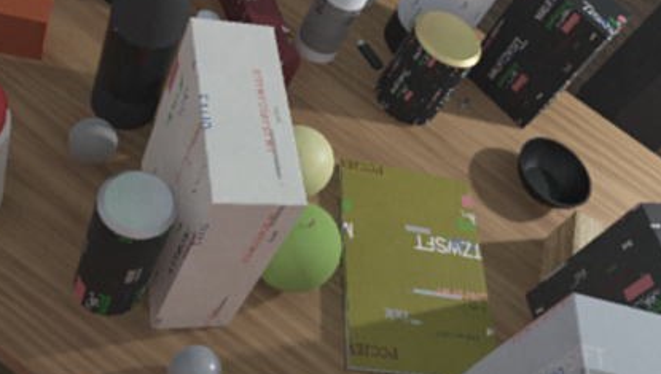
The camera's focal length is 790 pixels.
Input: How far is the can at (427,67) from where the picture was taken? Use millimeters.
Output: 775
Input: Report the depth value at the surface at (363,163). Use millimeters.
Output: 784
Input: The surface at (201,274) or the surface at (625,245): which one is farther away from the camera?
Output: surface at (625,245)
